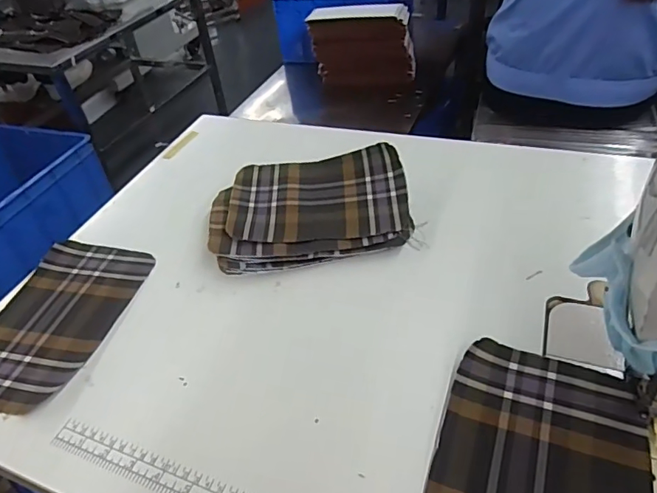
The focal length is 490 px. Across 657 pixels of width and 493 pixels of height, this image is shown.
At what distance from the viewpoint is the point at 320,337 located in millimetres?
439

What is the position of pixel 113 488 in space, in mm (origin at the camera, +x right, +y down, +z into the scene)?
(-155, 175, 355)

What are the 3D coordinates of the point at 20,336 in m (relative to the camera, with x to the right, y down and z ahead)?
(-0.297, 0.086, 0.469)

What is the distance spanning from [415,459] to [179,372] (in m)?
0.206

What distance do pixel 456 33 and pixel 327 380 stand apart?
1483 mm

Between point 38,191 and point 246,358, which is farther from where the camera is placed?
point 38,191

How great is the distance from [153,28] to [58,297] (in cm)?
238.5

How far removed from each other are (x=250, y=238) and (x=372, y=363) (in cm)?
19.1

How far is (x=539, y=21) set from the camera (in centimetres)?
97.2

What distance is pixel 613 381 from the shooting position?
37.9 cm

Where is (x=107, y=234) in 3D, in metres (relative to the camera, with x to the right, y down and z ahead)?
(-0.257, -0.014, 0.565)

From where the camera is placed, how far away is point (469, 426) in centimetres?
36.4

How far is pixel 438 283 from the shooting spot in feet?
1.548

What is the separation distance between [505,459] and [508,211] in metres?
0.273

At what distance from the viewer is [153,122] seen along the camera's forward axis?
215.6 cm

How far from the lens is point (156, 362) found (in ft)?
1.417

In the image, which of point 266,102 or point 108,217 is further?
point 266,102

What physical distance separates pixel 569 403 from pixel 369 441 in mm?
149

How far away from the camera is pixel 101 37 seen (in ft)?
5.181

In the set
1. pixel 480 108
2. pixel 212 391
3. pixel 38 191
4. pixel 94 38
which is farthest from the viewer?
pixel 94 38

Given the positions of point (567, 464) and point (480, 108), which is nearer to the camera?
point (567, 464)

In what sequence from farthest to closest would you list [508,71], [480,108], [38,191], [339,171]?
[38,191] → [480,108] → [508,71] → [339,171]

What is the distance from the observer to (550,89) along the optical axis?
3.409 ft
